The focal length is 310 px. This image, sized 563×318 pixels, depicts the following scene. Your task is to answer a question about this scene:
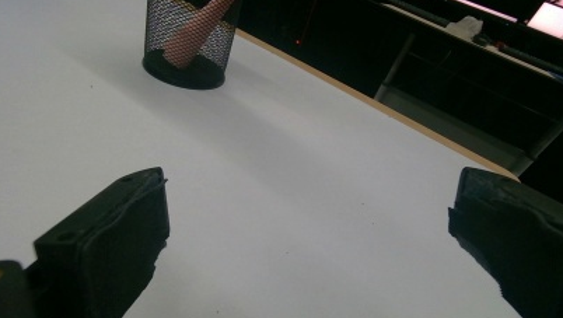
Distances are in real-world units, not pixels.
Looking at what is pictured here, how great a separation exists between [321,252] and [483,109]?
166.4cm

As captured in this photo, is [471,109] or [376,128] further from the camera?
[471,109]

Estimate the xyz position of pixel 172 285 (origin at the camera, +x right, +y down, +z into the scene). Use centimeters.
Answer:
(-5.1, 5.9, 14.2)

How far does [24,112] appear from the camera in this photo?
19.7 cm

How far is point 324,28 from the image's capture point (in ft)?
5.935

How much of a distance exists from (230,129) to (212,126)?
1.6 centimetres

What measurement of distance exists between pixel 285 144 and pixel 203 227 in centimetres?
11.8

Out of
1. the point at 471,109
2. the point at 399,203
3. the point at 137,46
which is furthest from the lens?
the point at 471,109

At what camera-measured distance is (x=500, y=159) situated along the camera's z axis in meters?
1.501

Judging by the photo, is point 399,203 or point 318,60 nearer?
point 399,203

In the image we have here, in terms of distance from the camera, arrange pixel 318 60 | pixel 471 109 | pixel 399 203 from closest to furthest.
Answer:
1. pixel 399 203
2. pixel 471 109
3. pixel 318 60

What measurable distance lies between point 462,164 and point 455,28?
96.2 cm

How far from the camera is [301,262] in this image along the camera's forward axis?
0.175 m

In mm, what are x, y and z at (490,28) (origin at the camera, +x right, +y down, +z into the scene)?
(922, -573, 1321)

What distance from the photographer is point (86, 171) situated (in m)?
0.177

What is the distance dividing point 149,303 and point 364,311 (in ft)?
0.357

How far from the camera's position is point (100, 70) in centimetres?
26.7

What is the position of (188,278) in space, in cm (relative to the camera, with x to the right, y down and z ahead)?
(-4.5, 5.8, 14.7)

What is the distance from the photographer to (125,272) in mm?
68

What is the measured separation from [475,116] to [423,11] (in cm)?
59.3

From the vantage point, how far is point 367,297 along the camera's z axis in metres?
0.170

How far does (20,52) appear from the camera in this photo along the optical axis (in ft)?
0.822
